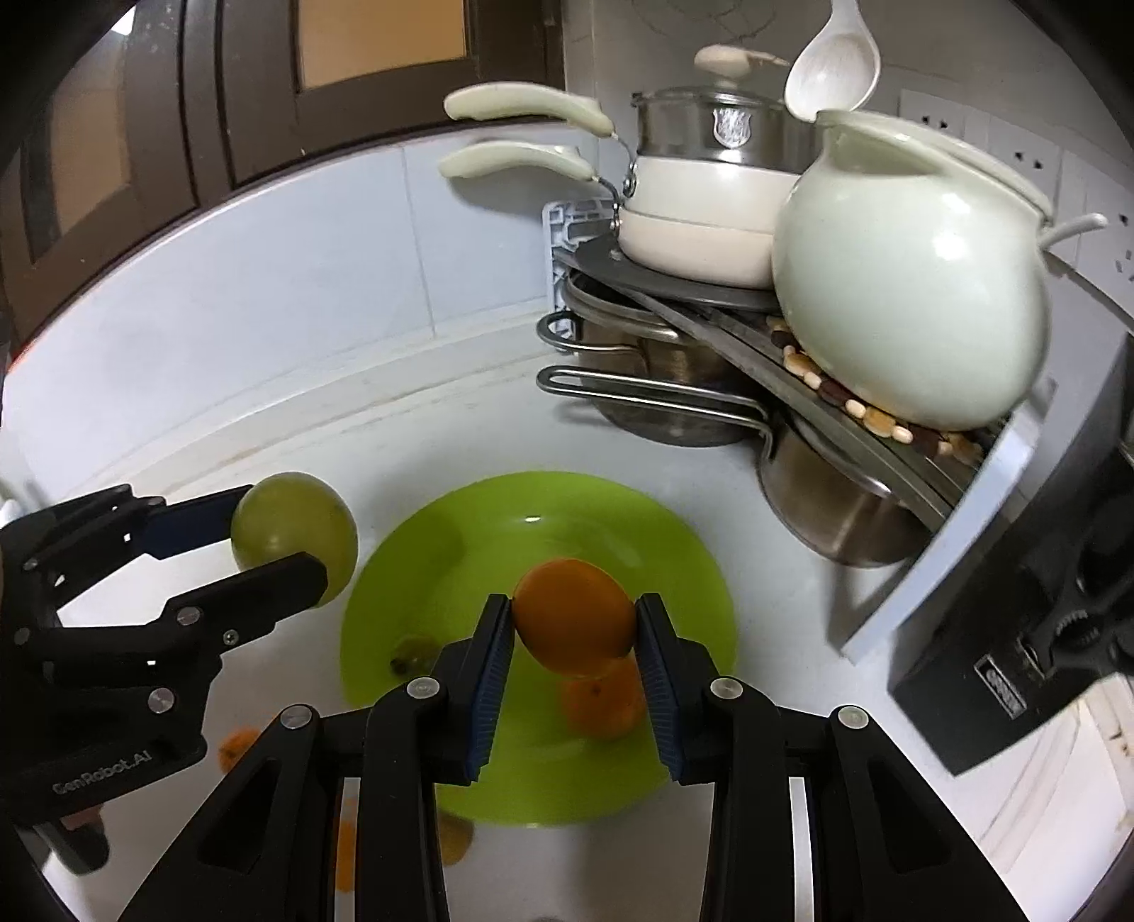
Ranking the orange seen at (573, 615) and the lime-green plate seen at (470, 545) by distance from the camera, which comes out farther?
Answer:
The lime-green plate.
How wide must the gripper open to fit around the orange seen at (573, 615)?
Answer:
Roughly 2.9 cm.
